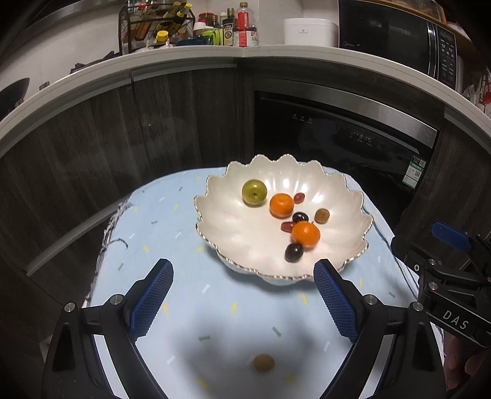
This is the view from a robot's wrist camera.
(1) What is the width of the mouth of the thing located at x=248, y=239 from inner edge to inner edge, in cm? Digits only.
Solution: 27.2
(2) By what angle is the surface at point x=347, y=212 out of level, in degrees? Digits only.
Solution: 58
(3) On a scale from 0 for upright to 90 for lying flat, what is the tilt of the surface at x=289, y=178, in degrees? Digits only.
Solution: 45
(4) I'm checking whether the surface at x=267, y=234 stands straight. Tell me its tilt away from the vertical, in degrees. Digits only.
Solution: 89
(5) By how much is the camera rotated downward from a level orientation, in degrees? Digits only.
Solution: 39
